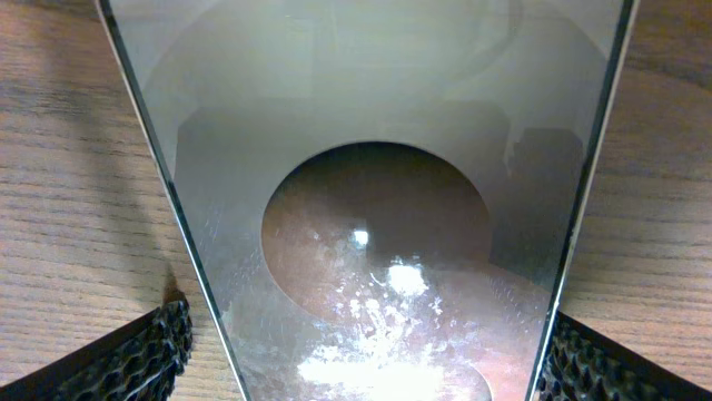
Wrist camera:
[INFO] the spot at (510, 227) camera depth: 7.5 centimetres
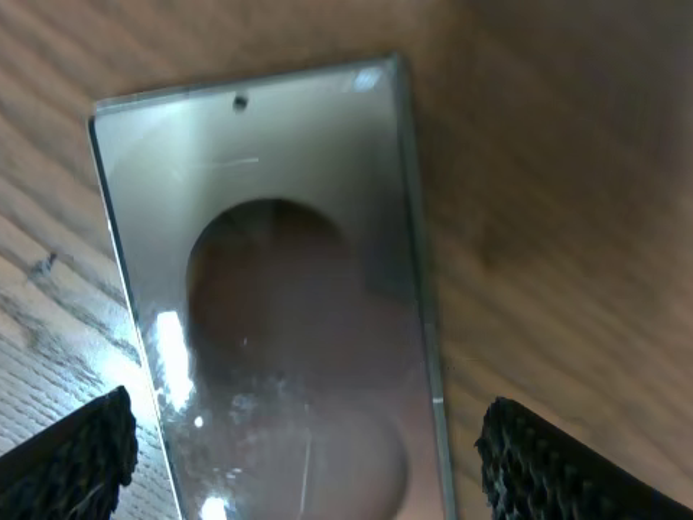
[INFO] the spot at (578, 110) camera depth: 12.9 centimetres
